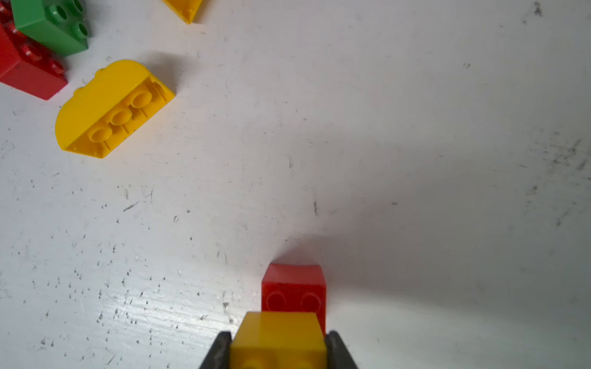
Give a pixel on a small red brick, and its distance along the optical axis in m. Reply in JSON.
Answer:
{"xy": [293, 287], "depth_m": 0.129}

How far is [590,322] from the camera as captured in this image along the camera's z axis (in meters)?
0.165

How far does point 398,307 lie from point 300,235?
2.80 inches

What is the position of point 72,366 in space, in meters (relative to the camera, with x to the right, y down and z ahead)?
(-0.147, 0.112, 0.165)

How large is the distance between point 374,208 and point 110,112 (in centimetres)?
16.4

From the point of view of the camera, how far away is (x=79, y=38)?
0.170 m

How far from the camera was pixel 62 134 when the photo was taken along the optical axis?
142mm

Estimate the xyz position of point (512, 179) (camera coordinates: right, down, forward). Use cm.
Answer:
(12.9, -0.2, 17.0)

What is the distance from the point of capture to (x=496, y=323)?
165mm

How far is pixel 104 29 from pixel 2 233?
148 millimetres

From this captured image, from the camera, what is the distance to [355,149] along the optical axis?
172 mm

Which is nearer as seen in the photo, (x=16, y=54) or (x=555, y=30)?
(x=16, y=54)

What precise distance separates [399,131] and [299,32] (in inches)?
3.43

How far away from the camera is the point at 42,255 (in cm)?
16.9

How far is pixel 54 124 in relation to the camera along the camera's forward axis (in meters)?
0.175

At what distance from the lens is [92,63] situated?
17.7 cm
